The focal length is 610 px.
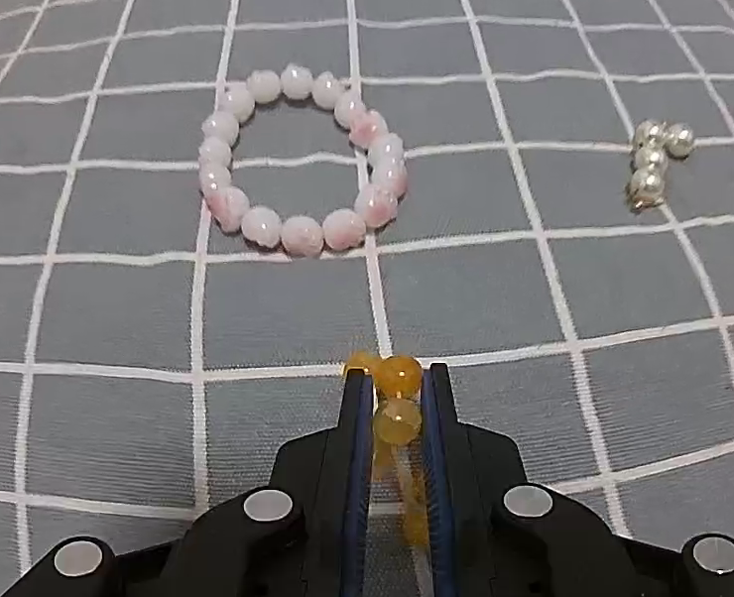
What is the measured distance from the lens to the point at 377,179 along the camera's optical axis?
179 mm

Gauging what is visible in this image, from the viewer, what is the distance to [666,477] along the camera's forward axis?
13.9 centimetres

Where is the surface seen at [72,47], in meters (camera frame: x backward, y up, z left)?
(-0.220, 0.103, 0.125)

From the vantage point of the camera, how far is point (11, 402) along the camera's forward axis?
14.5 centimetres

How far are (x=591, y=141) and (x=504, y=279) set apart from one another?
6.9 cm

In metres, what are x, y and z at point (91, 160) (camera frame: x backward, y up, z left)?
(-0.188, 0.045, 0.094)

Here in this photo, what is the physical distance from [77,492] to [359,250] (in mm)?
102

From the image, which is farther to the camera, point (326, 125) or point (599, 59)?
point (599, 59)

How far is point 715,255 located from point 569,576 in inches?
5.80

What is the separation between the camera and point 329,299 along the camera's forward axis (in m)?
0.165

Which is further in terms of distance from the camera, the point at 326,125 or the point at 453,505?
the point at 326,125

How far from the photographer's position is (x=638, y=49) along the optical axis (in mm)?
227

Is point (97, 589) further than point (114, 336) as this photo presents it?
No

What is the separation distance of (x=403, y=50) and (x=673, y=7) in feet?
0.488

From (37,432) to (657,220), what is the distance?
194 mm

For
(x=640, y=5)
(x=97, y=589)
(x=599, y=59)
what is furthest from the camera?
(x=640, y=5)

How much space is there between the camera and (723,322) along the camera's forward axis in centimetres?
16.0

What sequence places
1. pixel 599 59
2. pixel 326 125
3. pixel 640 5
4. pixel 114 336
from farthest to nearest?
1. pixel 640 5
2. pixel 599 59
3. pixel 326 125
4. pixel 114 336

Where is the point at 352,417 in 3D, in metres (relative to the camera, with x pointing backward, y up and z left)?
(-0.105, -0.021, 0.003)

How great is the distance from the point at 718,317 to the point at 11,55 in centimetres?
29.0

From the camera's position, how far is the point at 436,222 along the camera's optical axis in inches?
6.99

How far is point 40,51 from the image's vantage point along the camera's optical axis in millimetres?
220

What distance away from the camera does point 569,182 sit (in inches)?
7.32
